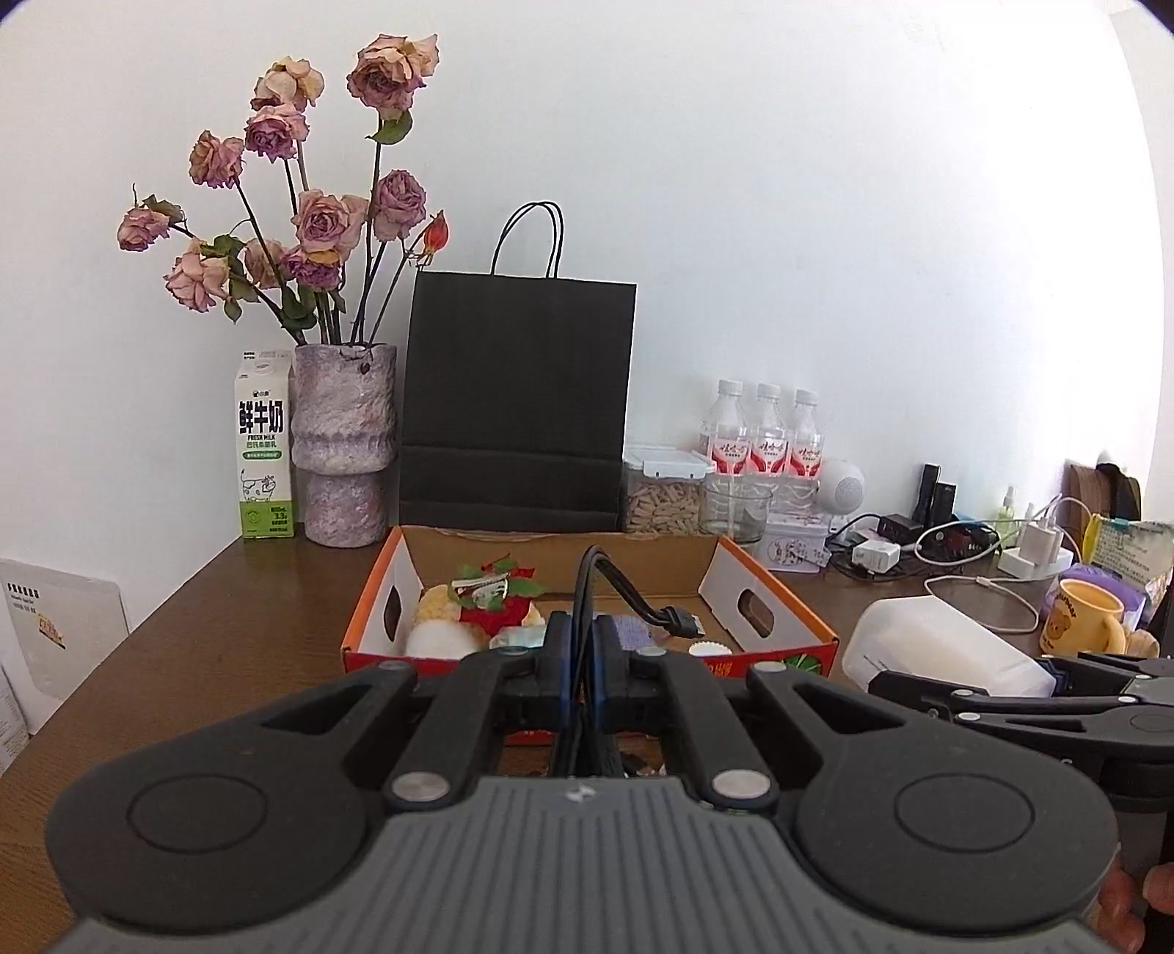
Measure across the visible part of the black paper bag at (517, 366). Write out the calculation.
Physical size ≈ 24.8 cm
Edge pixels: (406, 359), (628, 374)
Apparent size = sqrt((628 - 406)^2 + (374 - 359)^2) = 223 px
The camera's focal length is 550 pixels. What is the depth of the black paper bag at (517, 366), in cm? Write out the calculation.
Depth = focal length * physical size / apparent size = 550 * 24.8 / 223 = 61.2 cm
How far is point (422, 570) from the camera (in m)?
0.51
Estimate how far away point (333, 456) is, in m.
0.57
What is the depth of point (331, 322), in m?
0.54
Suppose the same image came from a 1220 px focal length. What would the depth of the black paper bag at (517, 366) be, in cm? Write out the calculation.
Depth = focal length * physical size / apparent size = 1220 * 24.8 / 223 = 135.7 cm
